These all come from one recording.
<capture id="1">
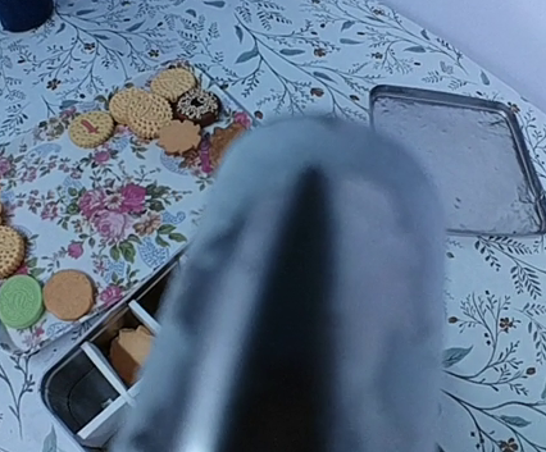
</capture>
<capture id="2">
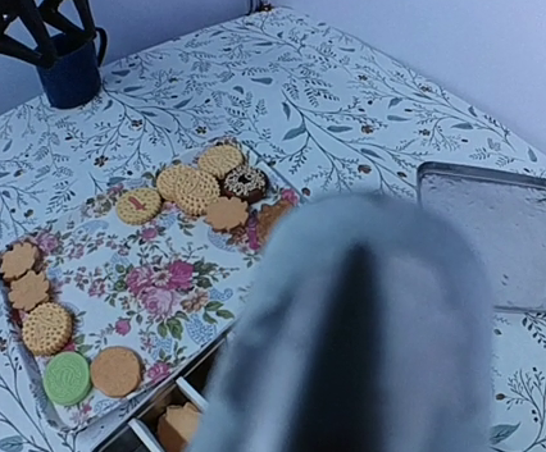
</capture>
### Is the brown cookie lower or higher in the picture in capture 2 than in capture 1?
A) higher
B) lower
B

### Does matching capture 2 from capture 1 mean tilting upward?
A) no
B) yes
B

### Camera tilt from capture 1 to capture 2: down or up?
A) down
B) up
B

